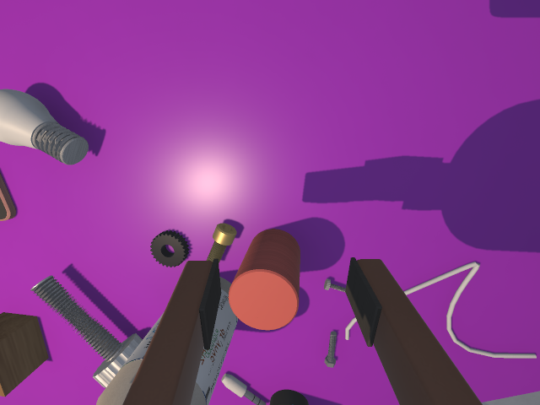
### how far should the hand go to the side and up or down to be in front of the plug seen at x=240, y=389
Answer in a sentence.
Correction is 37 millimetres left and 208 millimetres down.

### Distance-wise, which is closer to the fingertips: the spot at x=56, y=154 or the bolt seen at x=331, y=350? Answer in a sentence.
That's the bolt seen at x=331, y=350.

### I'm teleoperating. How do I nudge the gripper in its own frame to get to the bolt seen at x=333, y=286? Answer in a sentence.
It needs 52 millimetres right, 77 millimetres down and 76 millimetres forward.

### Which way is the spot at x=135, y=160, left or right of the gripper jaws? Tell me briefly.
From what I can see, left.

### Find the depth of the plug seen at x=240, y=389. Tell me briefly.
Roughly 270 millimetres from the viewpoint.

